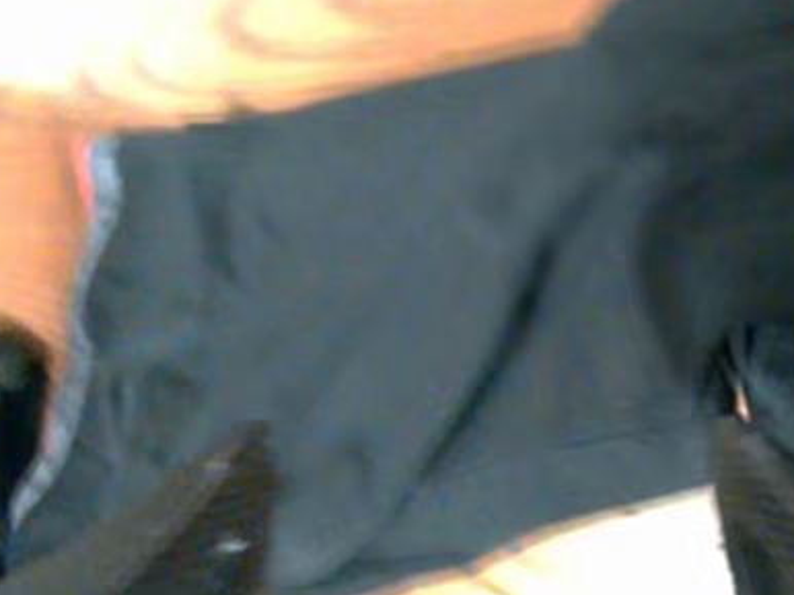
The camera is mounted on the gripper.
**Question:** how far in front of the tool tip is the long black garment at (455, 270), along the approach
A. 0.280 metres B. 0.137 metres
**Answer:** B.

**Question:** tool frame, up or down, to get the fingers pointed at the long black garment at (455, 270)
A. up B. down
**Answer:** B.

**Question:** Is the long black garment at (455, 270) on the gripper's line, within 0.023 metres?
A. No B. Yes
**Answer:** A.

